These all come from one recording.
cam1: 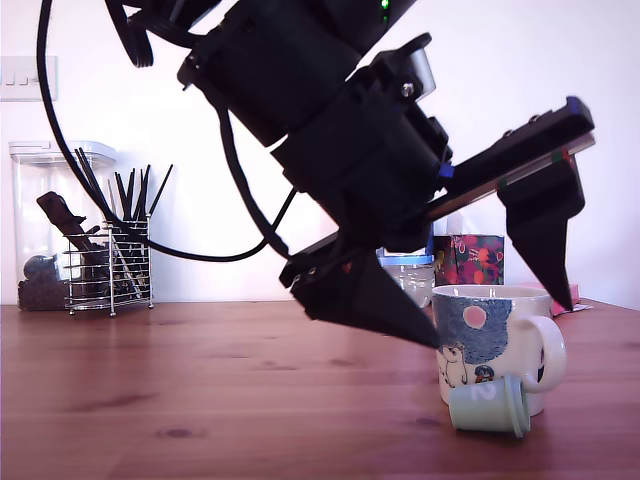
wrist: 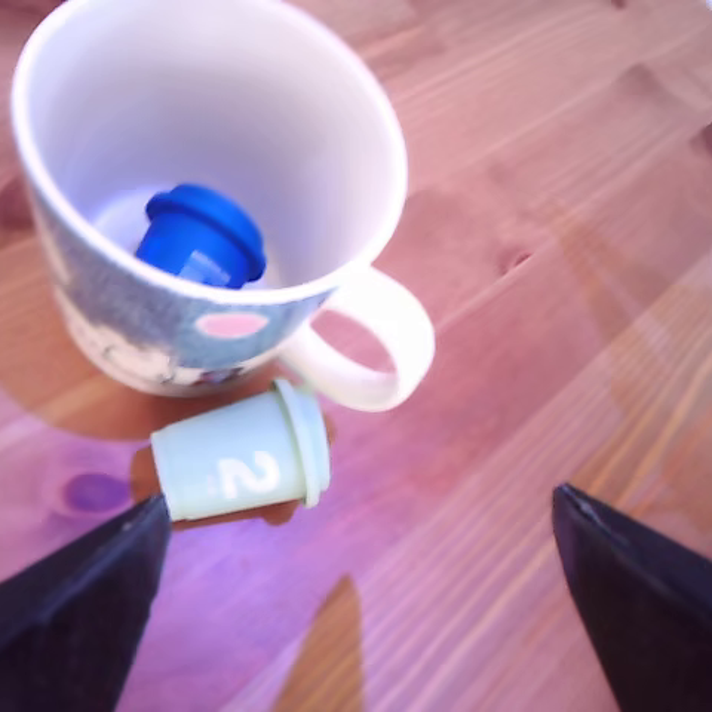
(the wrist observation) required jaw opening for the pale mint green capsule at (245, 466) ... 28 mm.
